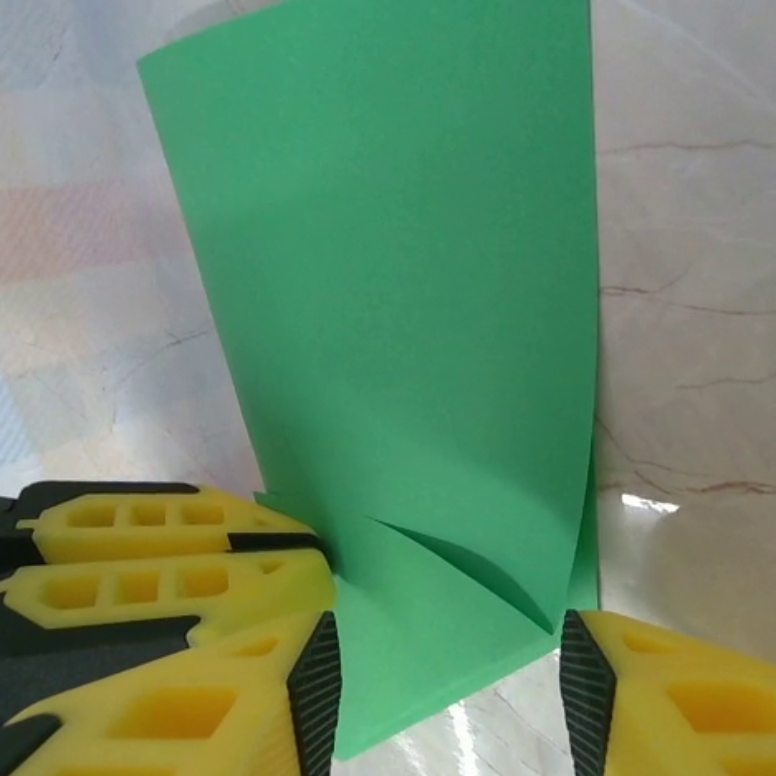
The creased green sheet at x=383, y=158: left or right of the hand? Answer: left
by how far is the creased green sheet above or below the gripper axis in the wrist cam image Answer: 6.1 centimeters up
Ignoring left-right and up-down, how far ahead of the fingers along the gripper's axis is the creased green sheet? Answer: ~4.1 centimeters
